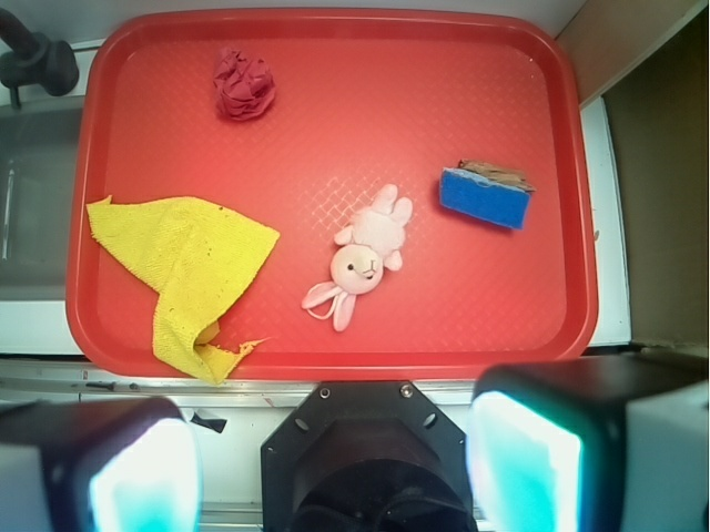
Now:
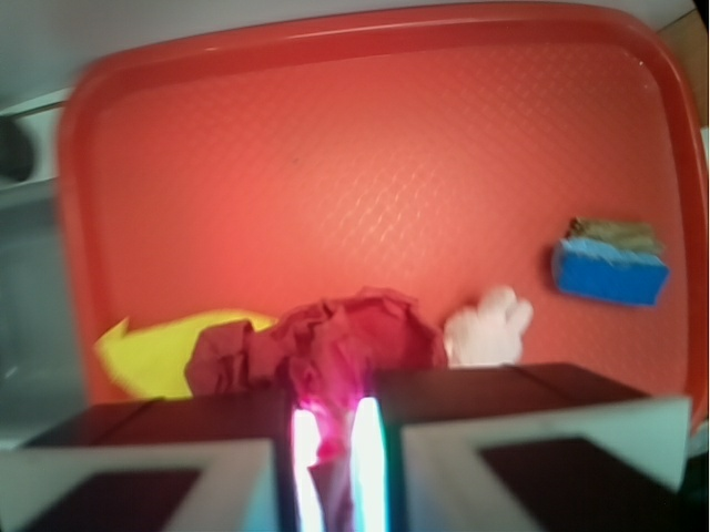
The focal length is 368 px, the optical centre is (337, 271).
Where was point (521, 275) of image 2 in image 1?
[417, 198]
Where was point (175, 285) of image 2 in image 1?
[155, 175]
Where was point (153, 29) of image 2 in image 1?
[176, 2]
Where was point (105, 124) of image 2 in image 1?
[130, 62]
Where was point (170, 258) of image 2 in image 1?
[155, 155]
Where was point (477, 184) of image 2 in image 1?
[388, 129]
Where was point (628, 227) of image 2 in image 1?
[502, 168]
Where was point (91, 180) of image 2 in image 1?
[111, 97]
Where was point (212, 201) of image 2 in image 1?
[194, 119]
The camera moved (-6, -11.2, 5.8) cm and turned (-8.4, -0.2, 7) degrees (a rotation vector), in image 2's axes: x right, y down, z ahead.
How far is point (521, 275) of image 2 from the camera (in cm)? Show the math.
Same point in image 1: (417, 198)
Lens distortion: small
Corrected for the turn = (417, 198) rotated by (8.4, 0.2, -7) degrees = (409, 130)
Parallax in y = 130 - 275 = -145 px
Pixels from centre = 130 - 271 = -141 px
Depth = (focal length × move down - pixels from centre × move ahead) / parallax = (368 × (-11.2) - (-141) × 5.8) / (-145) = (-4121.6 - (-817.8)) / (-145) = -3303.8 / (-145) = 22.8 cm
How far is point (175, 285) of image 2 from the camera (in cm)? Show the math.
Same point in image 1: (155, 175)
Lens distortion: small
Corrected for the turn = (155, 175) rotated by (8.4, 0.2, -7) degrees = (134, 139)
Parallax in y = 139 - 285 = -146 px
Pixels from centre = 139 - 271 = -132 px
Depth = (focal length × move down - pixels from centre × move ahead) / parallax = (368 × (-11.2) - (-132) × 5.8) / (-146) = (-4121.6 - (-765.6)) / (-146) = -3356 / (-146) = 23.0 cm
